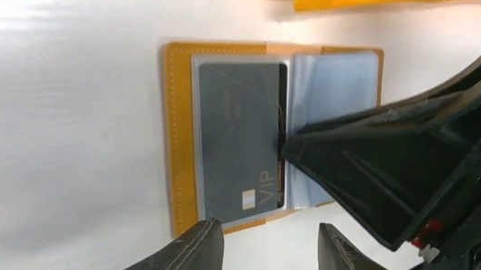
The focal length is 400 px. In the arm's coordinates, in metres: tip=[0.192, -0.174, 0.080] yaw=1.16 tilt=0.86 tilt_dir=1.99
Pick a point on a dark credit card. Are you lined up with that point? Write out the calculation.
Dark credit card: at (242, 88)
Where the gripper would land if lowered vertically: (189, 185)
Gap right in the image ≈ 0.032 m
Gap up in the image ≈ 0.047 m
Image right, in the arm's axes = (cos(yaw), sin(yaw)) = (cos(1.16), sin(1.16)) = (0.399, 0.917)
Image up, in the arm's axes = (-sin(yaw), cos(yaw)) = (-0.917, 0.399)
Move = gap right * image right + gap up * image up = 0.032 * (0.399, 0.917) + 0.047 * (-0.917, 0.399) = (-0.030, 0.048) m
Target = tip + move = (0.192, -0.174) + (-0.030, 0.048) = (0.162, -0.126) m
Distance to move = sqrt((-0.030)^2 + 0.048^2) = 0.057 m
Lined up (within 0.02 m)? 0.057 >= 0.02, so no
